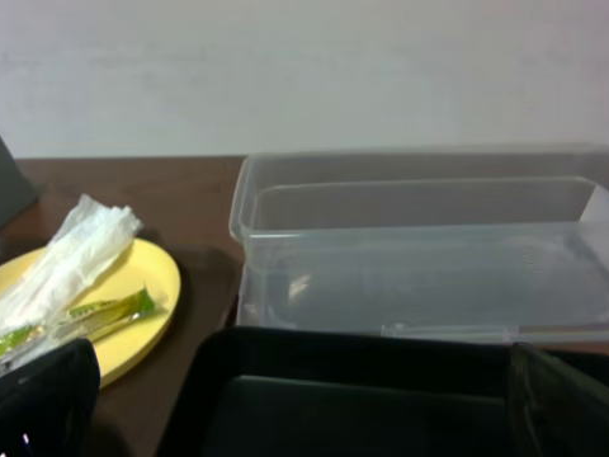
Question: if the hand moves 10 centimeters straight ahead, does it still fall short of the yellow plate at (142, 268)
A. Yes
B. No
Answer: A

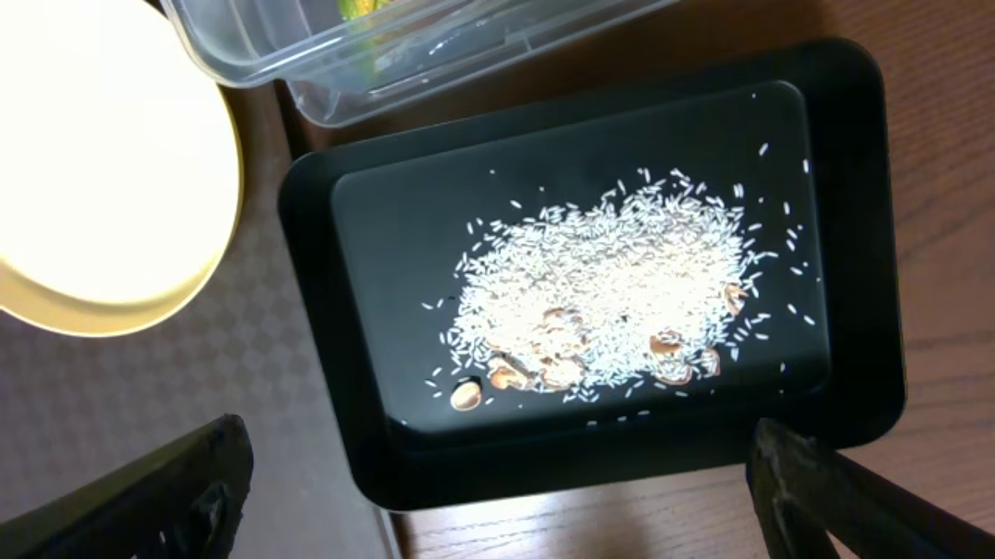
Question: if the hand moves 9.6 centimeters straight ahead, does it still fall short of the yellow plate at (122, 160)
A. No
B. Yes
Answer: B

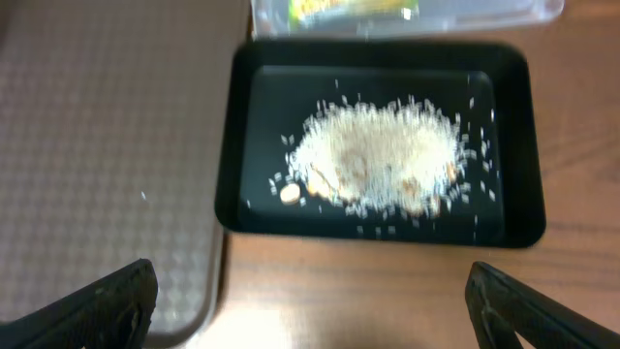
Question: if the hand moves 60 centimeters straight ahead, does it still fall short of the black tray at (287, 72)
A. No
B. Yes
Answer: A

